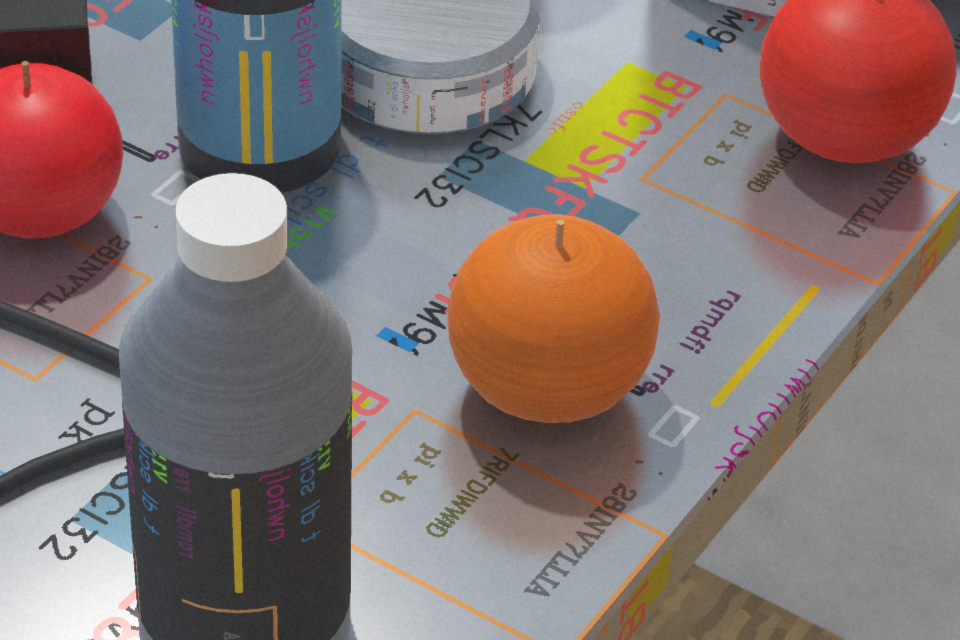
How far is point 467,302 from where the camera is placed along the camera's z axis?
90.3cm

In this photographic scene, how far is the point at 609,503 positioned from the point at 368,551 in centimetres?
8.2

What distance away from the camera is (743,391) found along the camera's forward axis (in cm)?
94.7

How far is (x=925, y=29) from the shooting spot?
100.2cm

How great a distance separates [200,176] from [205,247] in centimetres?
28.5

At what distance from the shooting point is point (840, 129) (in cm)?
100.4

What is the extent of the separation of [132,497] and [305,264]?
0.20 m

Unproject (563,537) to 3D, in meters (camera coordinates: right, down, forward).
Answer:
(0.027, 0.071, 0.894)

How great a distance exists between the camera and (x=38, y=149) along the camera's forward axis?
95.1 centimetres

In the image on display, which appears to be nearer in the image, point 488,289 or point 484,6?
point 488,289

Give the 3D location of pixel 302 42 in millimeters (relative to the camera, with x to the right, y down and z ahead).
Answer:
(-63, -98, 972)

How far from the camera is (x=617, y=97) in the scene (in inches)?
41.88

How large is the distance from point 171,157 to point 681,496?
0.25 m

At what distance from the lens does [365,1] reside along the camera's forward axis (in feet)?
3.43

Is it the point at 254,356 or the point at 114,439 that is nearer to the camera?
the point at 254,356

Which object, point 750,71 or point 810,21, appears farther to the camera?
point 750,71

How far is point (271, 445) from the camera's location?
0.76 metres
